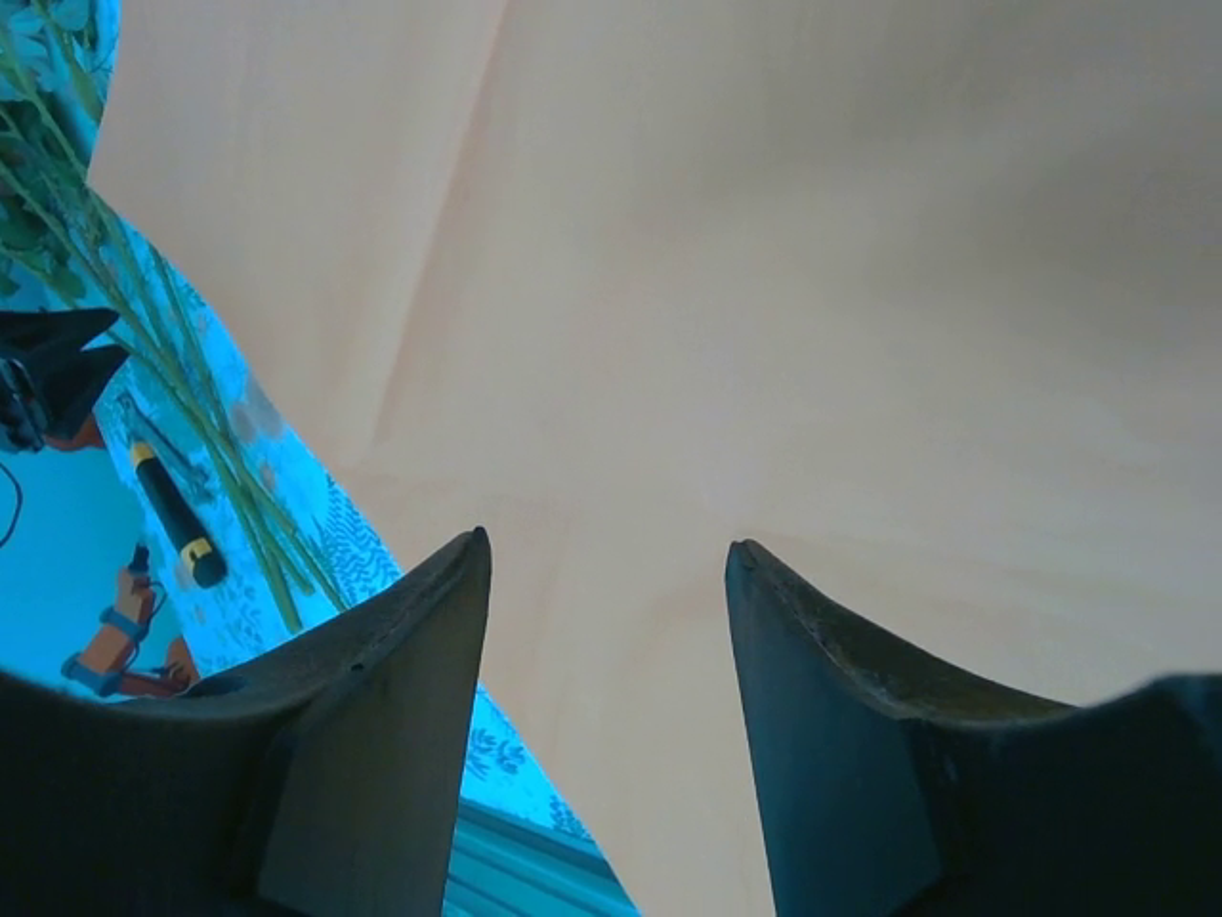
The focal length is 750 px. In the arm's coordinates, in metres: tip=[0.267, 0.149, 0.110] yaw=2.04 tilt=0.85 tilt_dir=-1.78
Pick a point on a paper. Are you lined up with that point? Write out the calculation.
Paper: at (634, 285)
Going straight down, the gripper lands at: (832, 428)
Gap right in the image ≈ -0.072 m
Gap up in the image ≈ 0.033 m
Image right, in the arm's axes = (cos(yaw), sin(yaw)) = (cos(2.04), sin(2.04)) = (-0.452, 0.892)
Image up, in the arm's axes = (-sin(yaw), cos(yaw)) = (-0.892, -0.452)
Move = gap right * image right + gap up * image up = -0.072 * (-0.452, 0.892) + 0.033 * (-0.892, -0.452) = (0.003, -0.079) m
Goal = tip + move = (0.267, 0.149) + (0.003, -0.079) = (0.270, 0.070) m
Distance to move = sqrt(0.003^2 + (-0.079)^2) = 0.079 m
Lined up (within 0.02 m)? 0.079 >= 0.02, so no
